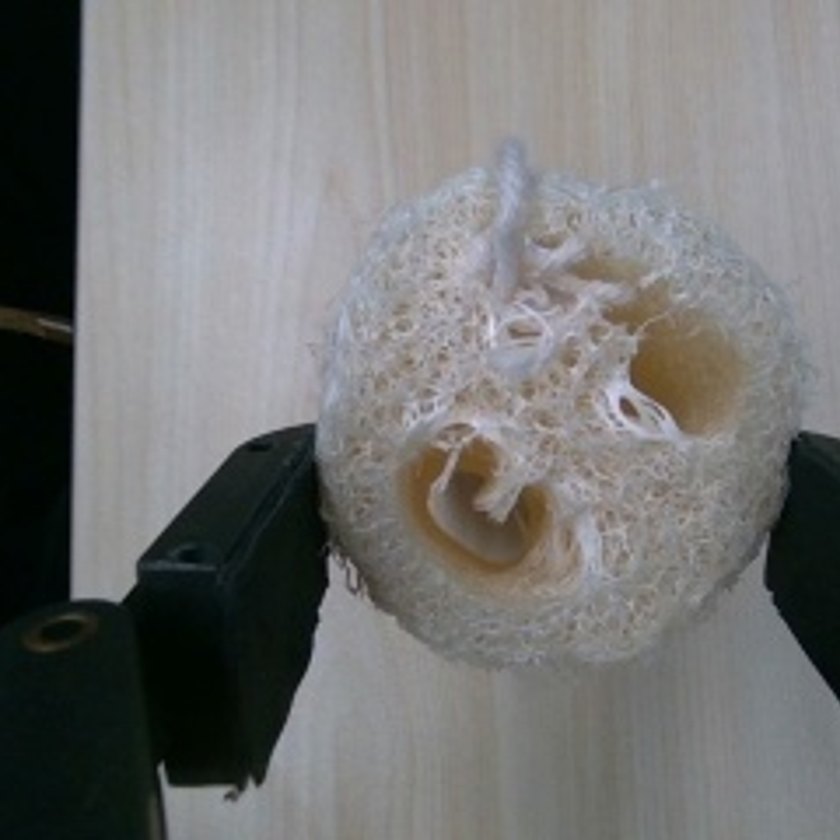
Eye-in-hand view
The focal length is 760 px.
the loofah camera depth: 8cm.
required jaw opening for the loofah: 6cm.
